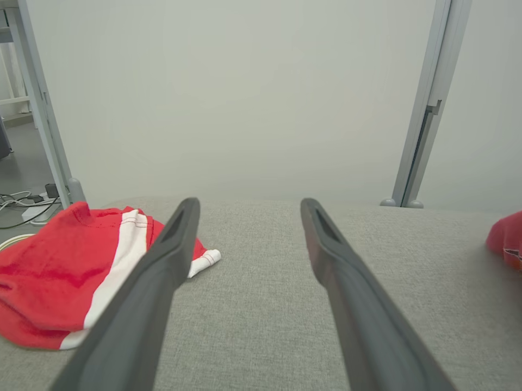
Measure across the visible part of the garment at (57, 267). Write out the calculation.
Real size ≈ 16.5 cm
Edge pixels: (6, 338), (100, 209)
Apparent size = √((100 - 6)² + (338 - 209)²) = 160 px
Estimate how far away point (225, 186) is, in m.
0.779
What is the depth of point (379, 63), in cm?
59.2
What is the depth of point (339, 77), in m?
0.615
